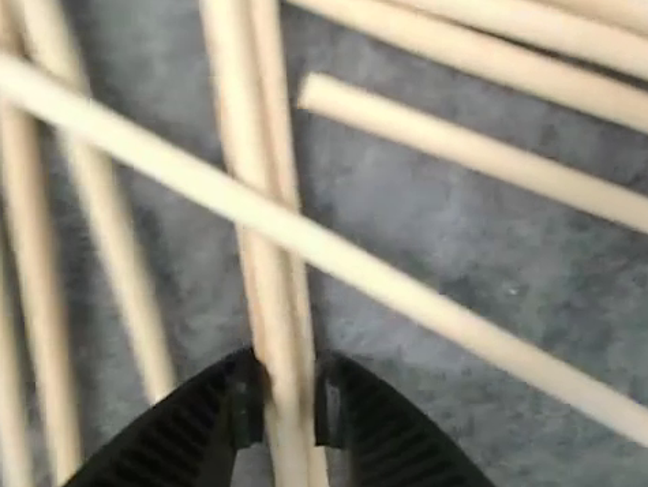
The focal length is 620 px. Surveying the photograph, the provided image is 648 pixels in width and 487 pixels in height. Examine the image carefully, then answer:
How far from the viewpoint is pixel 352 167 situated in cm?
12.0

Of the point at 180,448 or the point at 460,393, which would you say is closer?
the point at 180,448

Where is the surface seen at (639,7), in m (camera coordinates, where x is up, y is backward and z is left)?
(0.040, -0.110, -0.054)

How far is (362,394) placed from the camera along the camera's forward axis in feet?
0.377

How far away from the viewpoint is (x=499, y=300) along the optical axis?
0.135 metres

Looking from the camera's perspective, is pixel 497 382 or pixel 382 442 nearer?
pixel 382 442

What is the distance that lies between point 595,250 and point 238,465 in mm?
95

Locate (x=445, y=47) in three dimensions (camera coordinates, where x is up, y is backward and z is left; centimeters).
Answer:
(3.4, -11.1, -2.1)

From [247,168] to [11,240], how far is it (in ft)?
0.166

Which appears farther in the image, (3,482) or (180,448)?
(3,482)

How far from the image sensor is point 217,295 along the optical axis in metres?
0.131

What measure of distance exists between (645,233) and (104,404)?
123 millimetres

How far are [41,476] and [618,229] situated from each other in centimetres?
13.8

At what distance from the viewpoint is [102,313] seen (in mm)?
129

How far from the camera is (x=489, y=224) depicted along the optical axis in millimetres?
127

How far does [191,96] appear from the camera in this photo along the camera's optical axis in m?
0.113

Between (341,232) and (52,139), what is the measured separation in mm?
58

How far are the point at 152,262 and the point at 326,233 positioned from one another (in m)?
0.040

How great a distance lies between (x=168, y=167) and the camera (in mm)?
106

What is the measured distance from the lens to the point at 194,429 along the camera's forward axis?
0.340ft

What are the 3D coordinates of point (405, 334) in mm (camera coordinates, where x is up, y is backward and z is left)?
(-20, -137, -18)
